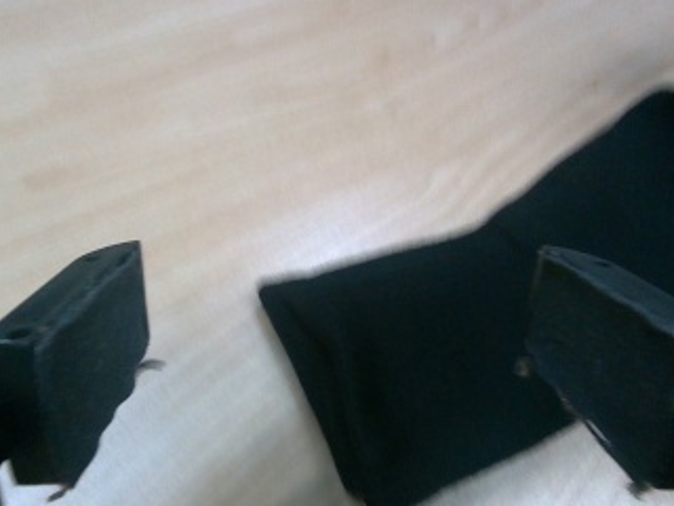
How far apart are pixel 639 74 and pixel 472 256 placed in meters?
0.220

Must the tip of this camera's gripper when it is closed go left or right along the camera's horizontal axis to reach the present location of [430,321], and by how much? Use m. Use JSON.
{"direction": "right", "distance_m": 0.034}

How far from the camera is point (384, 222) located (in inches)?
7.71

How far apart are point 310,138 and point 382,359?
0.119 m

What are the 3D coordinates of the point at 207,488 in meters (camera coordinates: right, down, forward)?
(-0.036, 0.065, 0.123)

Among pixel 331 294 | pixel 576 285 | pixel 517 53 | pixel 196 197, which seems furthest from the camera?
pixel 517 53

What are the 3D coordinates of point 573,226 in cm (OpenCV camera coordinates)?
(10.3, -1.2, 21.0)

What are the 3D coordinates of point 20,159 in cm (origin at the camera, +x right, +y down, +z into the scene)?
(-14.0, -4.1, 18.8)

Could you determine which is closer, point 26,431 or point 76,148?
point 26,431

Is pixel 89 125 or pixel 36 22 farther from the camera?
pixel 36 22

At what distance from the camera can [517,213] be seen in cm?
20.9

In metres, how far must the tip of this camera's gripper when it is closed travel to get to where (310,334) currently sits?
0.046

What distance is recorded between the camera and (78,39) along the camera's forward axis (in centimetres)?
25.4

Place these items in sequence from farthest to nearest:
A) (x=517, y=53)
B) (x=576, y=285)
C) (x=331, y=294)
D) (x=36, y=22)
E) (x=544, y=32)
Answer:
(x=544, y=32), (x=517, y=53), (x=36, y=22), (x=331, y=294), (x=576, y=285)

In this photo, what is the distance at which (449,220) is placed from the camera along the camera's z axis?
0.663ft

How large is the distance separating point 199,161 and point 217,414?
0.116 m

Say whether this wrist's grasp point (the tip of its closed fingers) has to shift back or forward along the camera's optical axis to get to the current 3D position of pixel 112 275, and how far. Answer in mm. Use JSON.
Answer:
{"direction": "back", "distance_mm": 33}

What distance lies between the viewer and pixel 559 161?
0.240m

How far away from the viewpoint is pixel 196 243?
0.174 meters

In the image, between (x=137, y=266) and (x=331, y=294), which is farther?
(x=331, y=294)

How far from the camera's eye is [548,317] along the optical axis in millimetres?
96

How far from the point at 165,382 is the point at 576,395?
11.1cm

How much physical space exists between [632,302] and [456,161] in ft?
0.535

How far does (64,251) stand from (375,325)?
0.118 metres

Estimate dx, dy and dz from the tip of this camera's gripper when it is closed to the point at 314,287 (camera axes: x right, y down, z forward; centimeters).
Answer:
(-0.7, 0.5, 5.3)

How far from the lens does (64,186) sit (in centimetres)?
18.2

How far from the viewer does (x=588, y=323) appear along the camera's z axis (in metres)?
0.084
